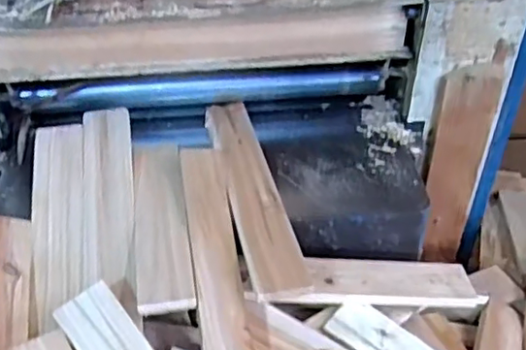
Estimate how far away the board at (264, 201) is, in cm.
74.0
